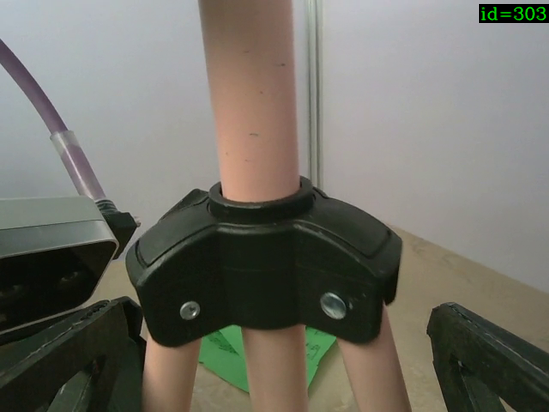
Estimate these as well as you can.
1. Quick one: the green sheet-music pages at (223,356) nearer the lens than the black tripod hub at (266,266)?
no
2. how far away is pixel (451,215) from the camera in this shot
0.618 meters, roughly.
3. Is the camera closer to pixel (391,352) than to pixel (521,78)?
yes
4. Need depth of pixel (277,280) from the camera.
Around 0.071 meters.
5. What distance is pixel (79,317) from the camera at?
Roughly 0.079 meters from the viewpoint.
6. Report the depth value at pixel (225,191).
It's about 0.074 meters away.
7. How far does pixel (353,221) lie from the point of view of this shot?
It's roughly 0.072 meters from the lens.
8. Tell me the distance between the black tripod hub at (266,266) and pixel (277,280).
About 0.004 meters, straight-line.
